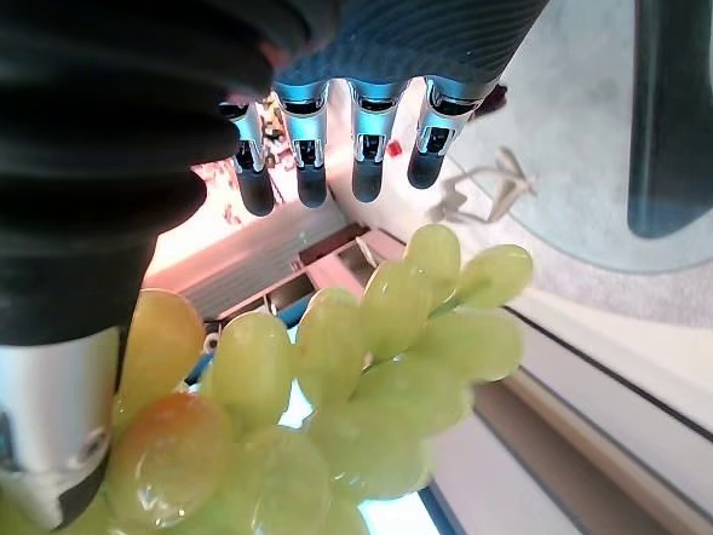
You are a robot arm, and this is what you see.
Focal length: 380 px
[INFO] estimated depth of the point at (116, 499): 2.4 in
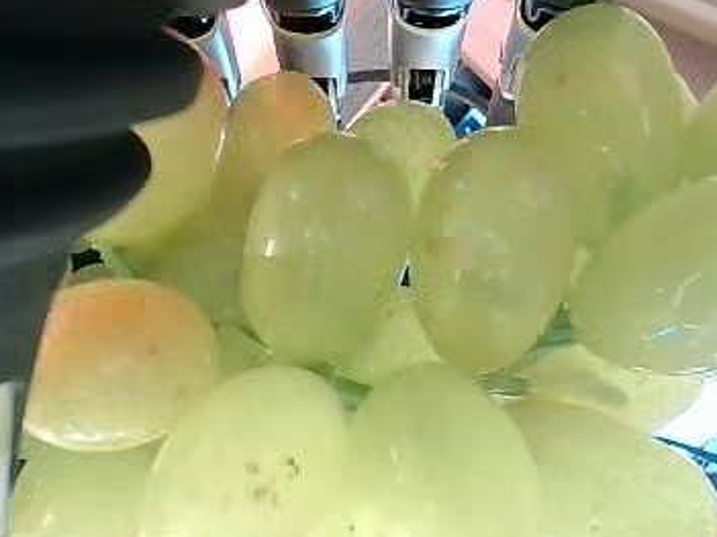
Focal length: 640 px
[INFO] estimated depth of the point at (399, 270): 2.9 in
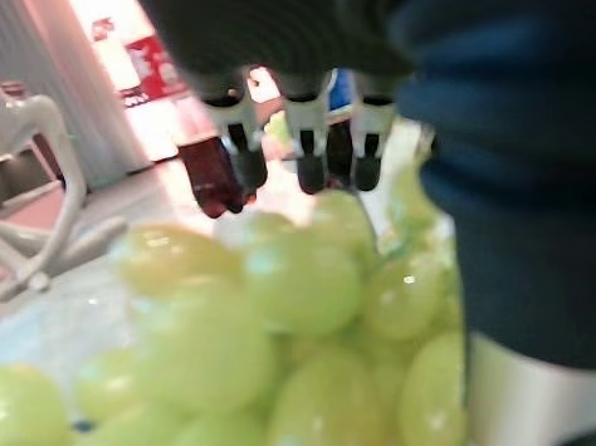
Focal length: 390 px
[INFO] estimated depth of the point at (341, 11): 2.7 in
